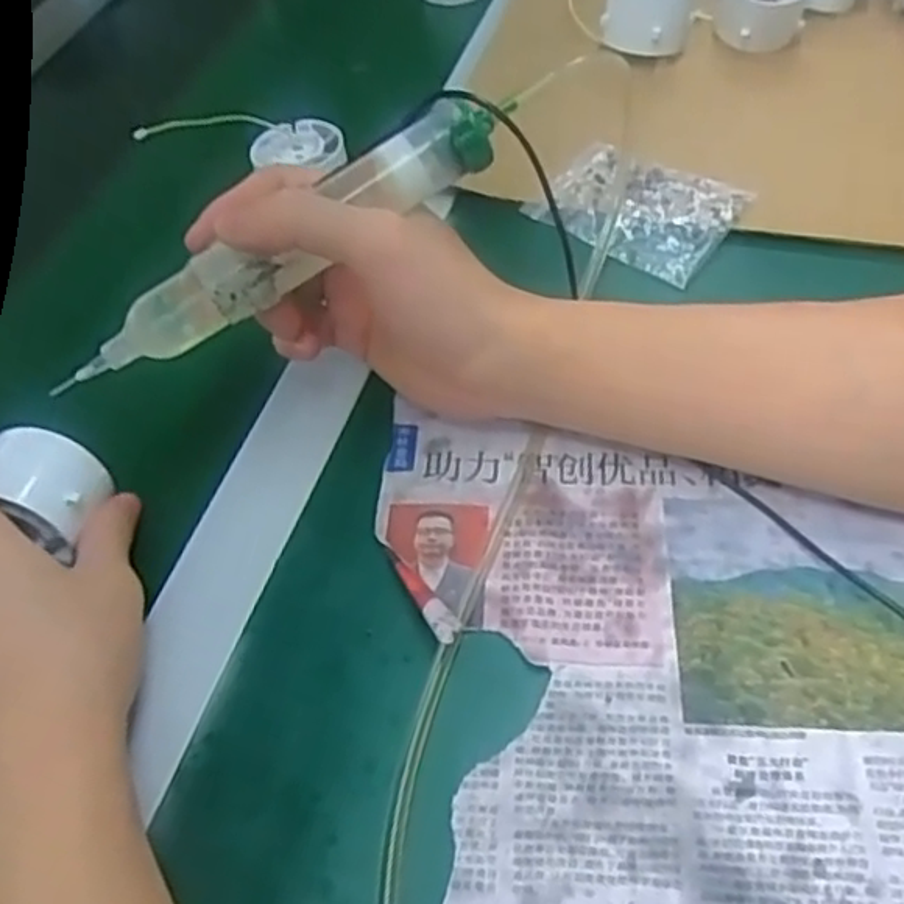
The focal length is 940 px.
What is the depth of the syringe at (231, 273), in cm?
35.5
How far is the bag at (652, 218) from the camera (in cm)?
48.2
